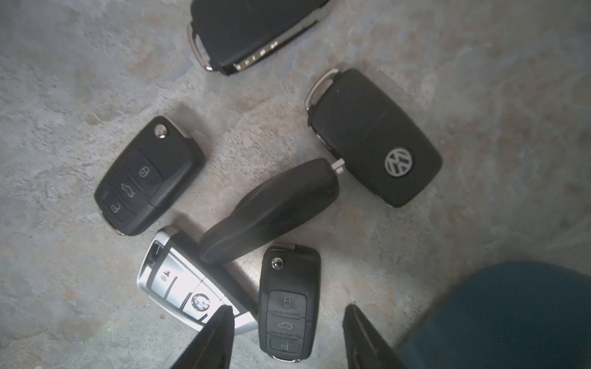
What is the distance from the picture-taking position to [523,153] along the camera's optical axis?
0.110 metres

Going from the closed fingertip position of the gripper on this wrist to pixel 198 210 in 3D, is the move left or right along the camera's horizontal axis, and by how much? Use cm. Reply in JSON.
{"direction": "left", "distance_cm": 5.7}

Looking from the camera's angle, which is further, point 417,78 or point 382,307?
point 382,307

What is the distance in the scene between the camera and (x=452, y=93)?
0.357 ft

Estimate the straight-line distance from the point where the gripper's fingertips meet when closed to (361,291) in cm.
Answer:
5.9

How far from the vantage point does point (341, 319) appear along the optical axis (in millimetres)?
135

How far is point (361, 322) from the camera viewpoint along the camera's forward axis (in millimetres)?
79

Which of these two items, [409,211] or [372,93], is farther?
[409,211]

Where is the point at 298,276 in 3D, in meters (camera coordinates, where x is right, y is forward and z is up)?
(0.006, 0.113, -0.041)

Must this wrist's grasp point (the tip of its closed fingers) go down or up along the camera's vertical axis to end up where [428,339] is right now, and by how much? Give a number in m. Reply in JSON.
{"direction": "down", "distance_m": 0.027}

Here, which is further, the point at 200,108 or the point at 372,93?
the point at 200,108

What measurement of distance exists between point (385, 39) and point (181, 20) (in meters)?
0.111

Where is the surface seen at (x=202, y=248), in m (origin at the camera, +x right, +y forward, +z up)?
(-0.044, 0.109, -0.026)

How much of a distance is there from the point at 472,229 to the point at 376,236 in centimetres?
5.3

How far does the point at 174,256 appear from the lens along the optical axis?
12.2 centimetres

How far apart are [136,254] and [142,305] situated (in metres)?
0.036

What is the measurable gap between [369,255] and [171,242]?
11.8 cm

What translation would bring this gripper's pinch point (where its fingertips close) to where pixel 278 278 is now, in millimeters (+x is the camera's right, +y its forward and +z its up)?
(-5, 19, 8)

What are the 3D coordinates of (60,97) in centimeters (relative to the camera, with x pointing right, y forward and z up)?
(-14.0, 12.8, 5.7)

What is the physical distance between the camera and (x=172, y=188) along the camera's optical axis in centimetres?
11.3

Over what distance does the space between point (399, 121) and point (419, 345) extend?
119 millimetres

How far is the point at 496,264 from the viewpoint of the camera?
119mm

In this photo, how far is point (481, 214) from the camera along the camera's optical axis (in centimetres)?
11.7

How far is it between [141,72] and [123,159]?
5.0 cm

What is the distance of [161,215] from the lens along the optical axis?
0.135 metres
